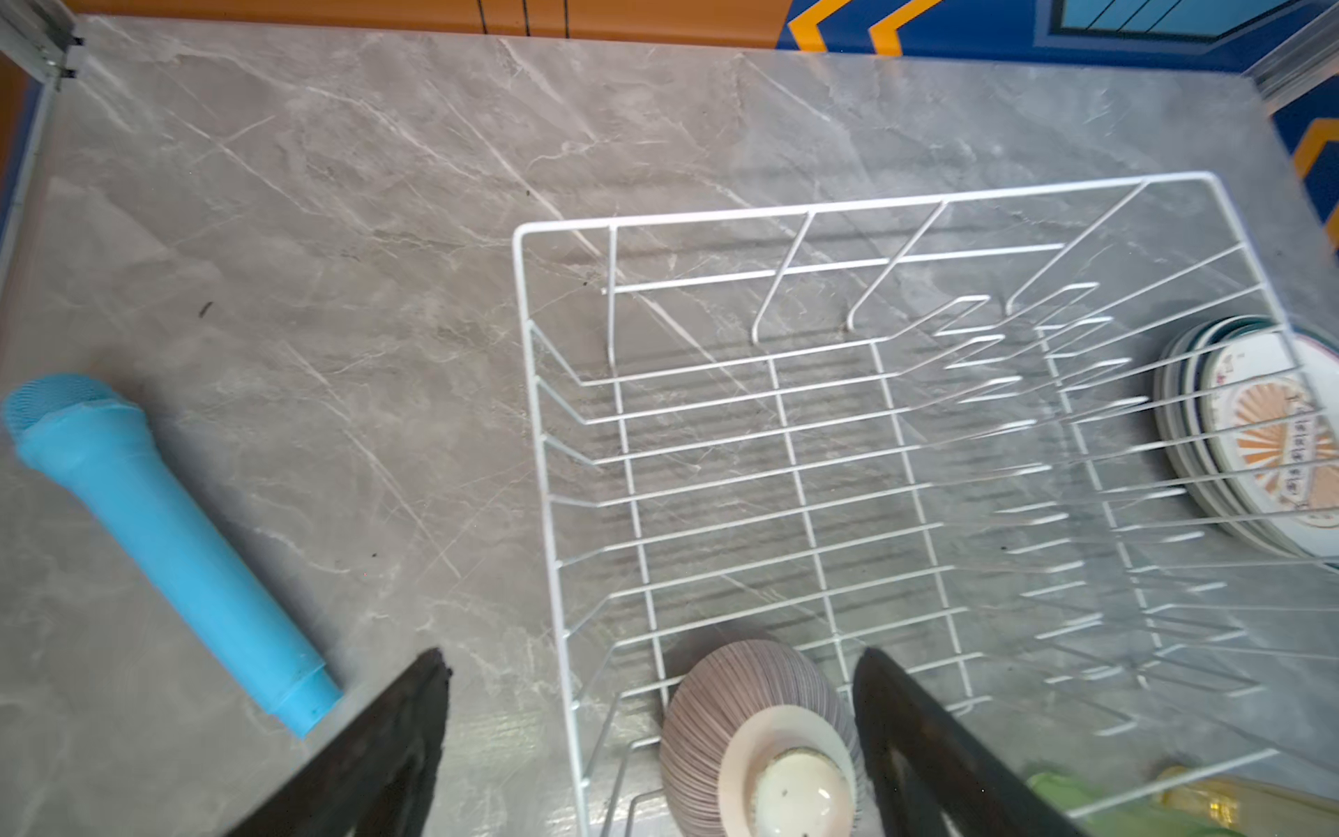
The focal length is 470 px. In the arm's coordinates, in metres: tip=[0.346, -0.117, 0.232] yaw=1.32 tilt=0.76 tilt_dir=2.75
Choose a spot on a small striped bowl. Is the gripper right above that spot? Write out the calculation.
Small striped bowl: at (724, 696)
Going straight down, the gripper lands at: (602, 599)
Error right in the image ≈ 0.063 m
Error up in the image ≈ -0.043 m
Image right, in the arm's axes = (cos(yaw), sin(yaw)) = (cos(1.32), sin(1.32)) = (0.248, 0.969)
Image up, in the arm's axes = (-sin(yaw), cos(yaw)) = (-0.969, 0.248)
Move = error right · image right + error up · image up = 0.063 · (0.248, 0.969) + (-0.043) · (-0.969, 0.248) = (0.057, 0.050) m
Target = tip + move = (0.346, -0.117) + (0.057, 0.050) = (0.403, -0.067) m
Distance to move = √(0.057² + 0.050²) = 0.076 m
Lined up (within 0.02 m)? 0.076 ≥ 0.02, so no
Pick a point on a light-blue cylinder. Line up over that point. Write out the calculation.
Light-blue cylinder: at (166, 536)
Going straight down, the gripper lands at: (602, 599)
Error right in the image ≈ -0.236 m
Error up in the image ≈ 0.035 m
Image right, in the arm's axes = (cos(yaw), sin(yaw)) = (cos(1.32), sin(1.32)) = (0.248, 0.969)
Image up, in the arm's axes = (-sin(yaw), cos(yaw)) = (-0.969, 0.248)
Move = error right · image right + error up · image up = -0.236 · (0.248, 0.969) + 0.035 · (-0.969, 0.248) = (-0.092, -0.220) m
Target = tip + move = (0.346, -0.117) + (-0.092, -0.220) = (0.254, -0.337) m
Distance to move = √((-0.092)² + (-0.220)²) = 0.238 m
Lined up already (within 0.02 m)? 0.238 ≥ 0.02, so no
